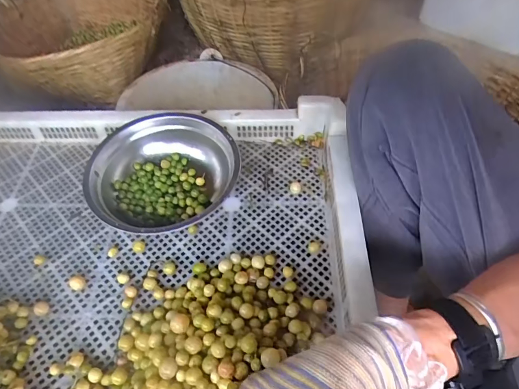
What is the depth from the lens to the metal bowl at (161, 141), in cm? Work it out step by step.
Edge pixels: (83, 173), (238, 173)
Actual size across the line of sight ≈ 19.7 cm
Apparent size = 238 - 83 = 155 px
Focal length ≈ 380 px
Depth = focal length × actual size / apparent size = 380 × 19.7 / 155 = 48.3 cm
